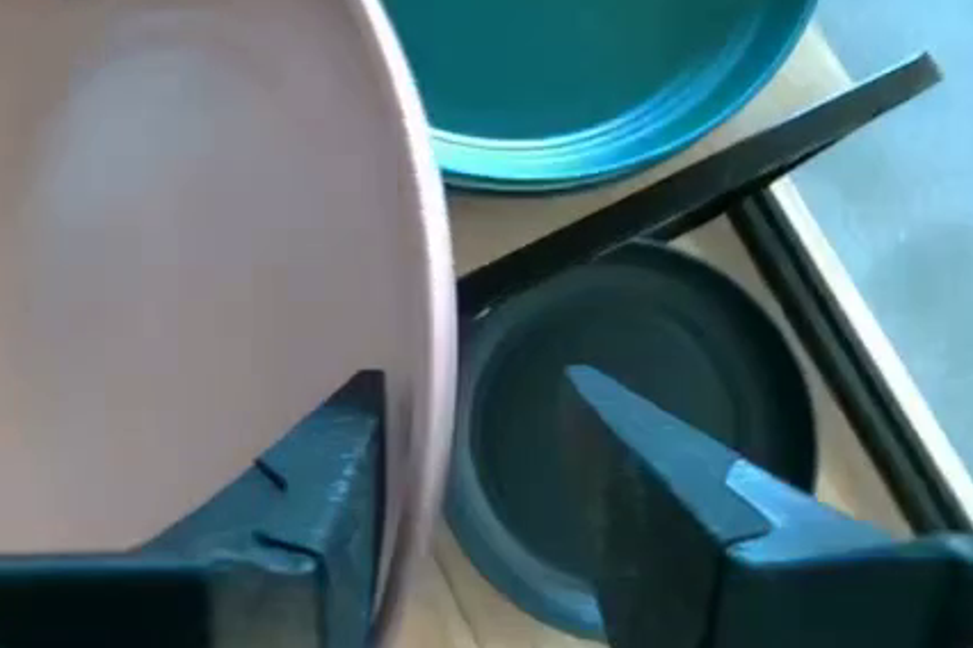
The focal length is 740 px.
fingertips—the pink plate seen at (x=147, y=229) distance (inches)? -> approx 3 in
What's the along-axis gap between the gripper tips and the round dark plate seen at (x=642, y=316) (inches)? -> Estimated 11 in.
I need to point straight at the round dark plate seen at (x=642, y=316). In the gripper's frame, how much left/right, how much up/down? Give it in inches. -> Move the gripper 4 in right and 4 in down.
